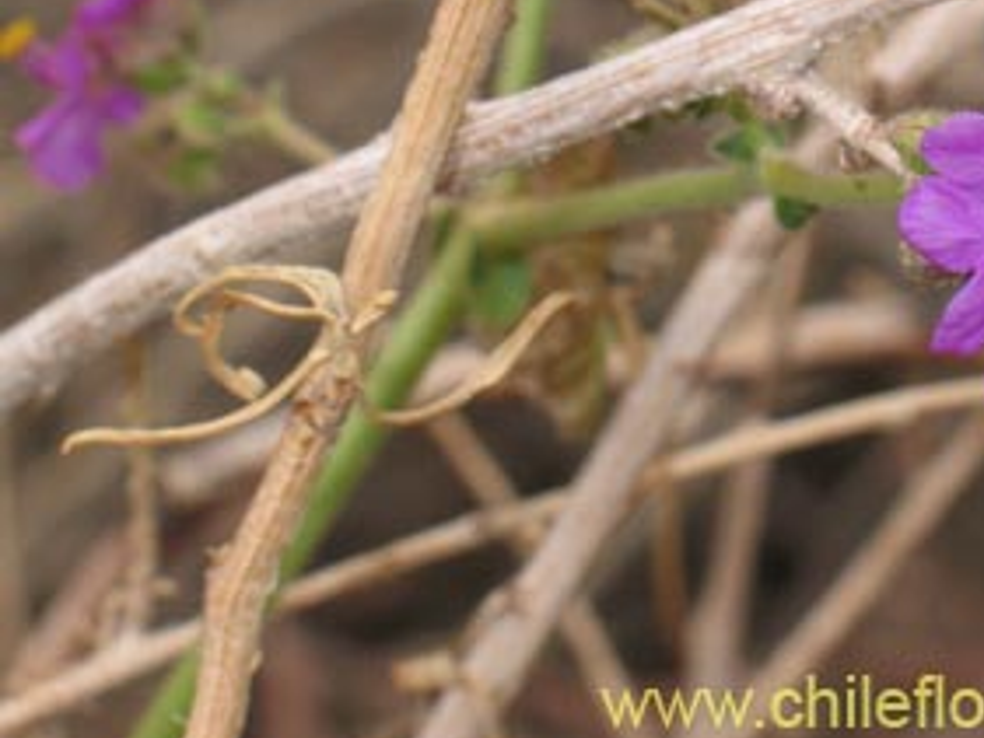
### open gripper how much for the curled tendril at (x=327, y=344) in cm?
0.6

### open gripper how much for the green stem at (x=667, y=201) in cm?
0.2

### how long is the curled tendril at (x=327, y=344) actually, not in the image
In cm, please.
2.6

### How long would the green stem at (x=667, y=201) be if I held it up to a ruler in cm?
2.3

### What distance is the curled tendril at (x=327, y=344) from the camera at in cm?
17.0

